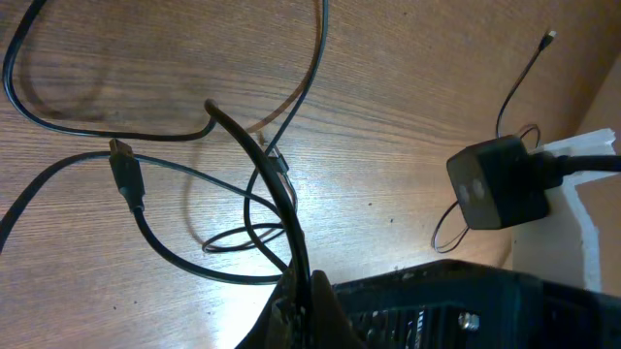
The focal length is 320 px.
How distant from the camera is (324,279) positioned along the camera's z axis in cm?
8.6

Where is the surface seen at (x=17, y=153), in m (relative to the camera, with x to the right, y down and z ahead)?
(-0.162, -0.012, 0.172)

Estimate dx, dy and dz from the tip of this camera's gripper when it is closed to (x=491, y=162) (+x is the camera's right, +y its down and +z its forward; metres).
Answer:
(0.084, -0.040, 0.049)

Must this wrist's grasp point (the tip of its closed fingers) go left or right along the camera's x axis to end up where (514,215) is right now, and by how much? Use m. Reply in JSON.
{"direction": "right", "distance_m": 0.092}

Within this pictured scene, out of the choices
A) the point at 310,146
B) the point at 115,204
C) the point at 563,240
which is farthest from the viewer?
the point at 310,146

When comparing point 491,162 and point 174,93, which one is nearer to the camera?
point 491,162

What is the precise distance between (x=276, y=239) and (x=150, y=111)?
169mm

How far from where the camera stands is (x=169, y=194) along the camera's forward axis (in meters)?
0.232

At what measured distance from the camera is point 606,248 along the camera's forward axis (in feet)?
2.313

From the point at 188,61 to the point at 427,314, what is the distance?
0.641 ft

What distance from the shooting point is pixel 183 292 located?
277mm

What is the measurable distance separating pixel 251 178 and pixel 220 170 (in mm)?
30

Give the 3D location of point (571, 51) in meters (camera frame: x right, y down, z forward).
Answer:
(0.447, -0.212, 0.534)

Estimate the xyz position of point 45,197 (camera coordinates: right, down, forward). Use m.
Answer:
(-0.160, 0.013, 0.188)

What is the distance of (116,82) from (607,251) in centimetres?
96.7

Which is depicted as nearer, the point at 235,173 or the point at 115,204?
the point at 115,204

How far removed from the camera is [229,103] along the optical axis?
0.229 meters

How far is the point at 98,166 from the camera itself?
197mm

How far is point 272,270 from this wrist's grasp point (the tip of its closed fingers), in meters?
0.249

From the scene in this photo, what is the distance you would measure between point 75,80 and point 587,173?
0.843 ft

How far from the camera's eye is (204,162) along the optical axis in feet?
0.777

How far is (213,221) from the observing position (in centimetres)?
26.4

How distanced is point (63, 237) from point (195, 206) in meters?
0.085

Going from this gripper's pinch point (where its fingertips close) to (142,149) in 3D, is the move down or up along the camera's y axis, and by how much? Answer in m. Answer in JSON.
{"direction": "up", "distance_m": 0.051}

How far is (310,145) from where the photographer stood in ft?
0.951

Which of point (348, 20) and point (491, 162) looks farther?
point (348, 20)

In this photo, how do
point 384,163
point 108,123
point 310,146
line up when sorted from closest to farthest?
point 108,123, point 310,146, point 384,163
